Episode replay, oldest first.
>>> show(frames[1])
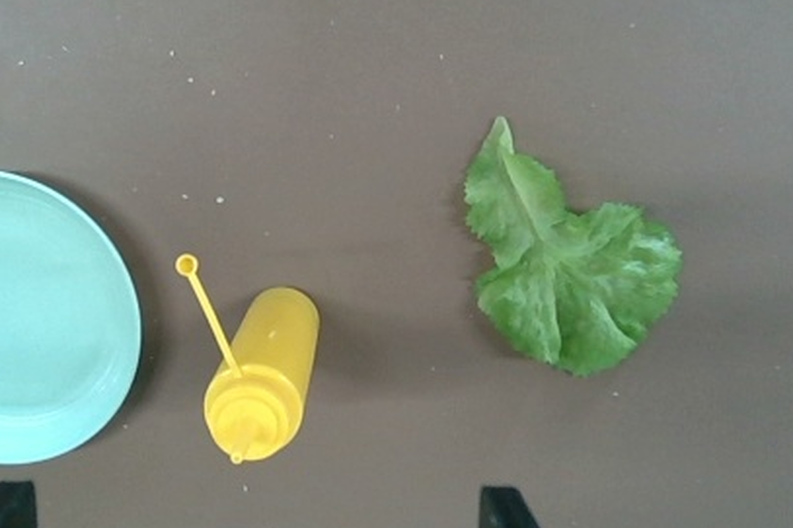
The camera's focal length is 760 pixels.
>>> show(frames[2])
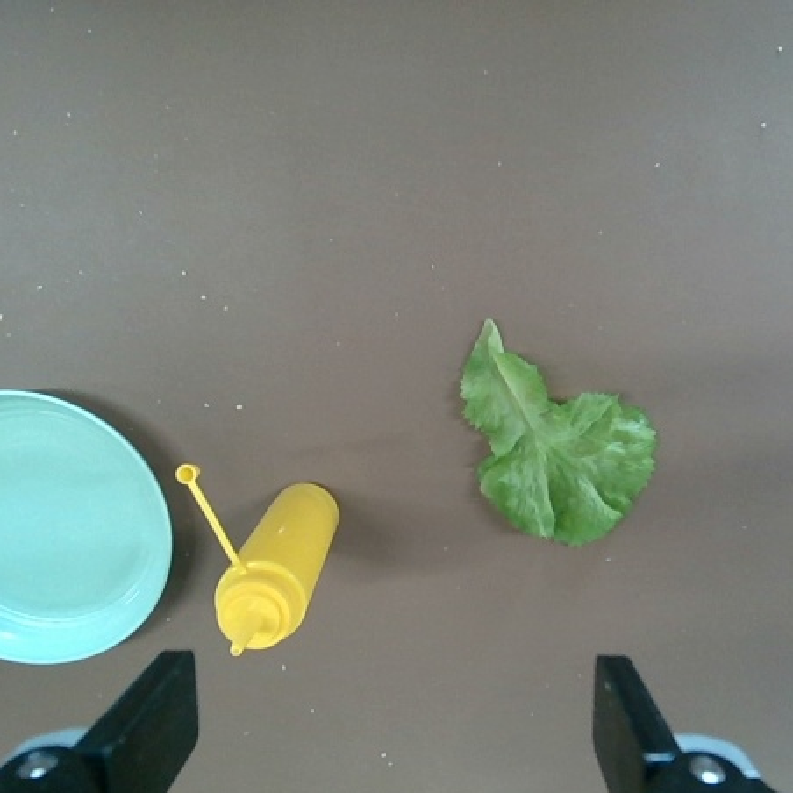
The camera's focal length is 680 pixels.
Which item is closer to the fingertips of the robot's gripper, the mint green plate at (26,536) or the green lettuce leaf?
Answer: The green lettuce leaf
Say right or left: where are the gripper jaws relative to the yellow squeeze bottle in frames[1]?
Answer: Right
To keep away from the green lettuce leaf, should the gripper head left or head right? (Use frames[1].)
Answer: Left
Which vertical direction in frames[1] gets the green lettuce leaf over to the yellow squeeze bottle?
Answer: Down
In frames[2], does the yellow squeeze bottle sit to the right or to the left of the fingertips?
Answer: Left
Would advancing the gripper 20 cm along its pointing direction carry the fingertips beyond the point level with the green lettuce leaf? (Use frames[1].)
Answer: No
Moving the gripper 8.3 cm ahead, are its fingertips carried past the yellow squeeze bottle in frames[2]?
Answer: No
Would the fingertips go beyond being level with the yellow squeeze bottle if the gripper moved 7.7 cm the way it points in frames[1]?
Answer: No
